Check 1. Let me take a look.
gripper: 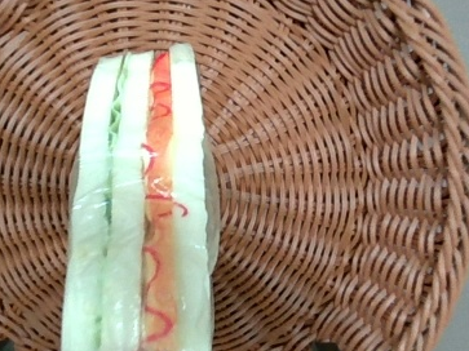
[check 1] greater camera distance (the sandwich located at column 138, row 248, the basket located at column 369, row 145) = The basket
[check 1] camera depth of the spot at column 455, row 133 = 21.7 cm
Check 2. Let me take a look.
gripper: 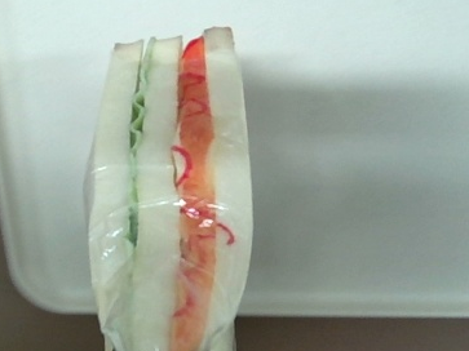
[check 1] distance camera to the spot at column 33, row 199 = 26.0 cm
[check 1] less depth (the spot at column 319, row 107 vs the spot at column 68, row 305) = The spot at column 68, row 305
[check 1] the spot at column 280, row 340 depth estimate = 27.5 cm
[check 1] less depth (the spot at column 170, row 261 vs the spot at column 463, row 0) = The spot at column 170, row 261
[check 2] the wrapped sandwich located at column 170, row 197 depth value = 14.9 cm
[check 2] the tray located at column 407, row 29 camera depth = 27.7 cm
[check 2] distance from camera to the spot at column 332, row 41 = 27.8 cm
